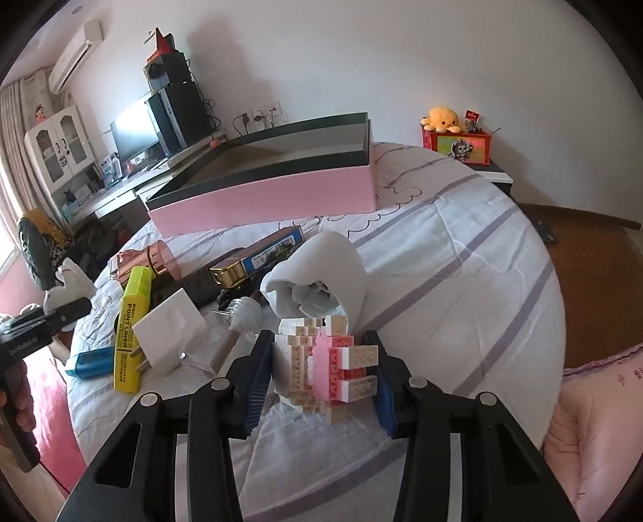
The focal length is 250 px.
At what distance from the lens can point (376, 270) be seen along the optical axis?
161 mm

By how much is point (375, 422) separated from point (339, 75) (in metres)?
1.352

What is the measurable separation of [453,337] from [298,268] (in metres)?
0.087

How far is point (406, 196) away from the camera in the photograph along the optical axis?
221mm

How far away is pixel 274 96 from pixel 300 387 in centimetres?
140.4

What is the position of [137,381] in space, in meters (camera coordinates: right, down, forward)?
(-0.128, 0.076, 0.131)

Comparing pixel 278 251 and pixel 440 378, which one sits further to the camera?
pixel 278 251

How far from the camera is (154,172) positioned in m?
0.871

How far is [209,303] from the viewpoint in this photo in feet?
0.586

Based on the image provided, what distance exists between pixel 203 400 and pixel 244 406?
0.042 ft

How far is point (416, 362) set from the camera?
4.28 inches

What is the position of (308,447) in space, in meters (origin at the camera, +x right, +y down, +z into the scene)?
(-0.003, 0.076, 0.091)

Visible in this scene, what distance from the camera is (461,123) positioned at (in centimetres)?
85.7

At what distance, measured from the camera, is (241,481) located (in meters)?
0.081

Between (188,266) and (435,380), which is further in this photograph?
(188,266)

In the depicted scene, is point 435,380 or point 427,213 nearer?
point 435,380

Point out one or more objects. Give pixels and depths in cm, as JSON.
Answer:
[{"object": "yellow marker", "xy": [131, 321], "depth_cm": 14.5}, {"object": "pink box", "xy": [265, 201], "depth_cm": 22.8}]

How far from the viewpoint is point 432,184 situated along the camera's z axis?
229mm
